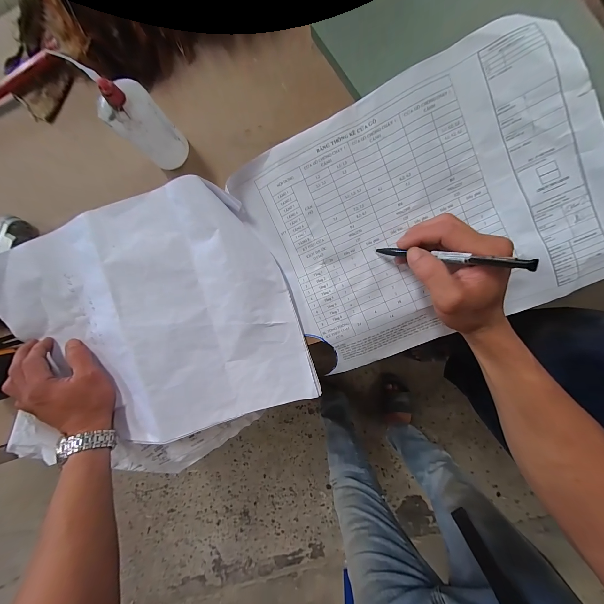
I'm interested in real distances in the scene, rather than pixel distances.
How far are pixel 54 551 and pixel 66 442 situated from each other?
0.11 metres

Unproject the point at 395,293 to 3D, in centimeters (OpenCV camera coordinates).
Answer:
(11.3, -1.0, 30.8)

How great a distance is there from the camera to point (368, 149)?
290mm

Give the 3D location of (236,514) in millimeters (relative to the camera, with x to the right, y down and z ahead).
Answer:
(-311, 1008, 1207)

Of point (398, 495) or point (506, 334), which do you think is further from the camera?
point (398, 495)

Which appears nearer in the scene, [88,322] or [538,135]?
[538,135]

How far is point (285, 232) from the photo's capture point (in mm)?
320

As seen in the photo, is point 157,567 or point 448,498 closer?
point 448,498

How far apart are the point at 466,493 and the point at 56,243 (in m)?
0.85

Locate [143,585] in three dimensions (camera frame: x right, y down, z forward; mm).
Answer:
(-816, 1456, 1308)

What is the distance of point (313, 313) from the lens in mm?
318

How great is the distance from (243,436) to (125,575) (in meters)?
1.01

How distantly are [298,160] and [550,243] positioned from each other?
29.6 cm

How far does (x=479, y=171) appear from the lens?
0.928 ft

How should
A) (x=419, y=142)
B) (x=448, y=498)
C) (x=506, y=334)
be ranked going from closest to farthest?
1. (x=506, y=334)
2. (x=419, y=142)
3. (x=448, y=498)

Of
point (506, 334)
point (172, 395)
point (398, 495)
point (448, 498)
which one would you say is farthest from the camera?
point (398, 495)

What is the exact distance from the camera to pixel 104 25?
0.31 m

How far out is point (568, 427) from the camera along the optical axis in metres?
0.24

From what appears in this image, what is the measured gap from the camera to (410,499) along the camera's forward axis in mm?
1087

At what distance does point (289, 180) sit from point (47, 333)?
408mm

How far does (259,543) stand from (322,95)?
168.8 centimetres

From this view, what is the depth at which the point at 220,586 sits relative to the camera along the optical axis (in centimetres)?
121.9

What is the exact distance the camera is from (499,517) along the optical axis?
492 millimetres
